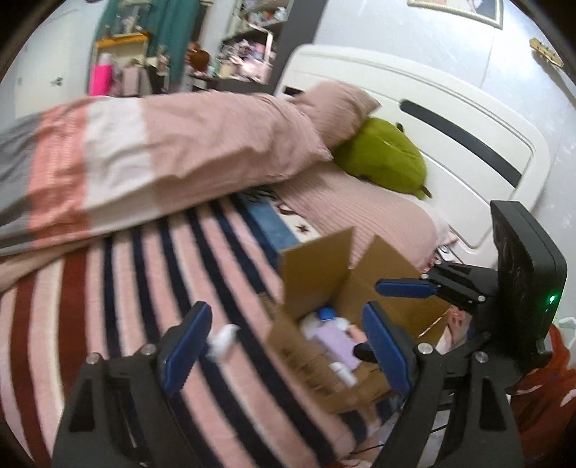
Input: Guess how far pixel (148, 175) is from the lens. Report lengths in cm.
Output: 37.0 centimetres
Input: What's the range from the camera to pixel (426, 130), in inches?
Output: 24.0 inches
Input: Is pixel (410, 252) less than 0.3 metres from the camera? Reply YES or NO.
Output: NO
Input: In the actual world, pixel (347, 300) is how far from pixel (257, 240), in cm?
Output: 24.1 centimetres
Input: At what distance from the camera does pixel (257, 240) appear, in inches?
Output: 19.3 inches
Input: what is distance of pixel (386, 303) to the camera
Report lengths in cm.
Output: 29.3 centimetres
